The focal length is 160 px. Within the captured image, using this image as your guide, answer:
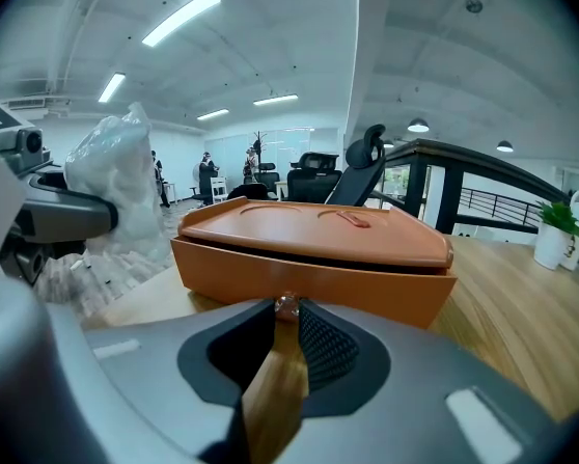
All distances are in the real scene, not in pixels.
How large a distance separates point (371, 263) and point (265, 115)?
5704 mm

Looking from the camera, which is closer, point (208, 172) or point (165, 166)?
point (208, 172)

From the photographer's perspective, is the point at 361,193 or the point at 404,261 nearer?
the point at 404,261

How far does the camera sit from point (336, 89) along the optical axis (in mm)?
3442

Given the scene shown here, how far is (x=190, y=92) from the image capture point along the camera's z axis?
327.0 cm

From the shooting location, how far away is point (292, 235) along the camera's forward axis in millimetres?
133

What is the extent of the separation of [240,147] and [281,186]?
11.992 ft

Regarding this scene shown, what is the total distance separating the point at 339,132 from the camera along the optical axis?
4206 mm

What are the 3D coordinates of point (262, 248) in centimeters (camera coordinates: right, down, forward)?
(-2.2, 1.4, 12.6)

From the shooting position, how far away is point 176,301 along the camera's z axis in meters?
0.141

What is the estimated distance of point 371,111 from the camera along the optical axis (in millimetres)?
4067

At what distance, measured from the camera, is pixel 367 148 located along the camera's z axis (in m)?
0.511

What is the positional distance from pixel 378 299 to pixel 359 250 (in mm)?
38

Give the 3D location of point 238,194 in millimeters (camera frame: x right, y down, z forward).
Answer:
(-454, -329, 1322)

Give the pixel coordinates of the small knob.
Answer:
[286,305]

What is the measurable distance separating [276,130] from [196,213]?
5352mm

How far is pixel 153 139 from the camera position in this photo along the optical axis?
12.032 ft

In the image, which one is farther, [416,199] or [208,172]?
[208,172]
